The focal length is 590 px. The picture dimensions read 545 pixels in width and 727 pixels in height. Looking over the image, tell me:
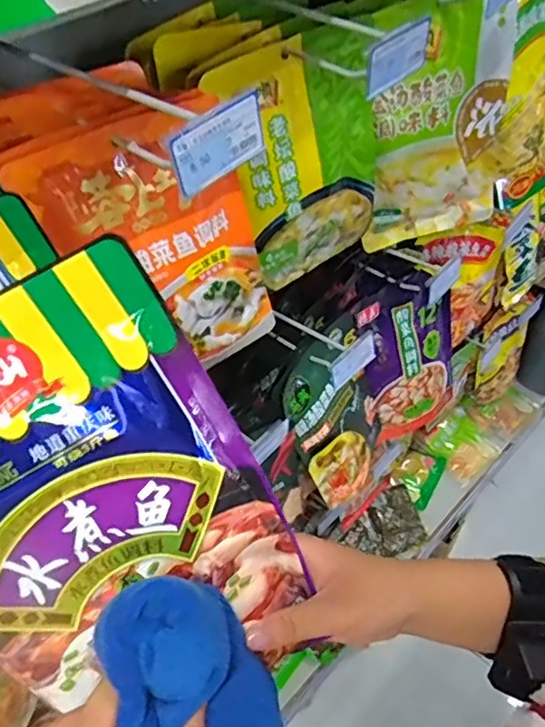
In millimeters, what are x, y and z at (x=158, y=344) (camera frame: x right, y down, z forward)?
(-56, -8, 303)

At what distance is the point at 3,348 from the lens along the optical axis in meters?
0.294

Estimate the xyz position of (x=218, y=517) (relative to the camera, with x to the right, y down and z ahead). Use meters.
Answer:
(-0.028, 0.084, 0.313)

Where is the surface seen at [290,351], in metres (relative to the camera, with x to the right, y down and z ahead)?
(0.027, -0.014, 0.834)

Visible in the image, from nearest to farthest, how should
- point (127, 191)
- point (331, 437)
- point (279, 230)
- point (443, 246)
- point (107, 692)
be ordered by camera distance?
point (107, 692) < point (127, 191) < point (279, 230) < point (331, 437) < point (443, 246)

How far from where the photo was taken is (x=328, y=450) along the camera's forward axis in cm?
85.2

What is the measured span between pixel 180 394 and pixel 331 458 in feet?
1.902

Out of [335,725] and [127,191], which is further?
[335,725]

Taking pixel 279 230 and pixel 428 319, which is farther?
pixel 428 319

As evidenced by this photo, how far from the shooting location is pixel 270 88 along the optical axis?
2.055 ft

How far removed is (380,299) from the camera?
3.001 feet

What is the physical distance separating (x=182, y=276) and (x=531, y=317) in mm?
1054

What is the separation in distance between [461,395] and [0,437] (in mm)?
1346

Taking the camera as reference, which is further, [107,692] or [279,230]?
[279,230]

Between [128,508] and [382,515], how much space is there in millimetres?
1115

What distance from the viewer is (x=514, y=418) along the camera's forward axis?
1518 mm

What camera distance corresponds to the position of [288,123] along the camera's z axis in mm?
651

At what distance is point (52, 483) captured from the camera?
298 millimetres

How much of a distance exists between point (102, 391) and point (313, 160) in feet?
1.558

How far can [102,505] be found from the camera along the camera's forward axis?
0.990 ft

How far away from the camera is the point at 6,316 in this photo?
0.956 ft

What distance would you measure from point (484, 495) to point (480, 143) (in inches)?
39.06

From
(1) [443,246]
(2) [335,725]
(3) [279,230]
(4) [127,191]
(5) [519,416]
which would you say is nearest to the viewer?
(4) [127,191]
